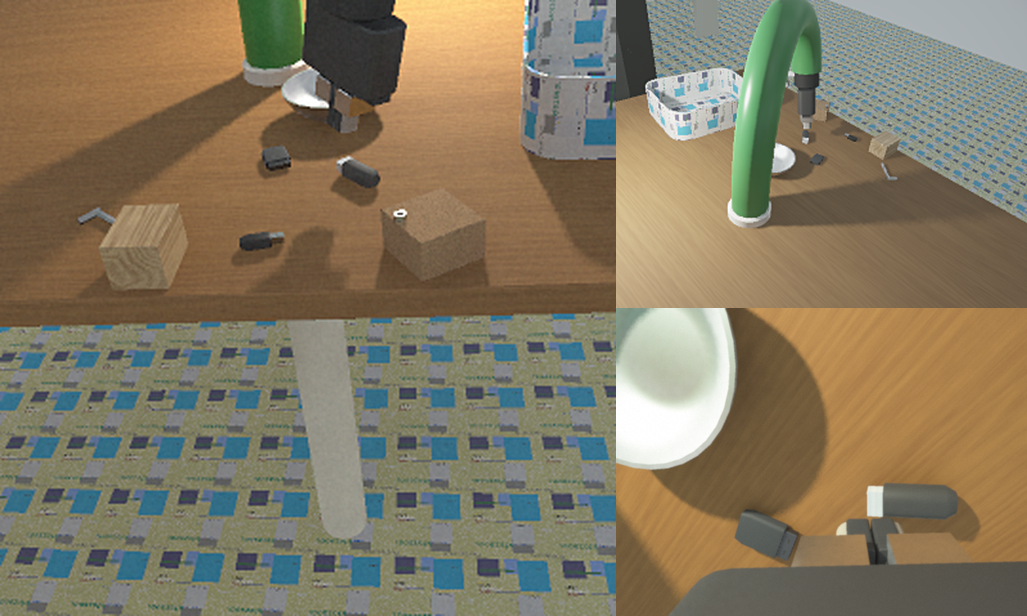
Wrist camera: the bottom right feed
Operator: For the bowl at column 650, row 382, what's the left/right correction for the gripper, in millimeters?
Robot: left by 127 millimeters
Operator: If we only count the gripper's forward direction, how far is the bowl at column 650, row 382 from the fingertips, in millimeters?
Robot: roughly 63 millimeters
